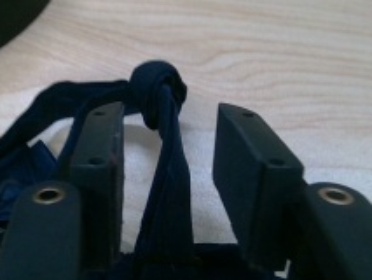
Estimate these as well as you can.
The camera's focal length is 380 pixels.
Q: If I'm looking through this camera, how far away is the dark knotted strap at pixel (x=159, y=91)? (Unit: centimeters) Just the number.
A: 10.2
Q: How much farther than the surface at (x=239, y=153) is the surface at (x=228, y=97) from the camera? (Unit: centimeters) Just the number.
A: 6.6
Q: Find out if the surface at (x=306, y=247) is farther than 4cm from the camera
A: Yes.
Q: Note to self: check how much farther the surface at (x=301, y=39) is from the camera than the surface at (x=285, y=197). (Unit: centimeters) Just the number.
A: 9.1
Q: Compute the norm of the vector from the dark knotted strap at pixel (x=159, y=91) to the surface at (x=301, y=39). (Unit: centimeters) Just the number.
A: 9.3
Q: From where this photo was taken, how far away is the surface at (x=215, y=37)? (Unit: centimeters) Just the number.
A: 16.9
Q: Give me the range from the camera to the surface at (x=154, y=48). (Unit: centimeters) Just the number.
A: 16.6
Q: What's the distance between the surface at (x=215, y=37) and the surface at (x=285, y=197)? (Unit: centimeters) Just the number.
A: 10.7
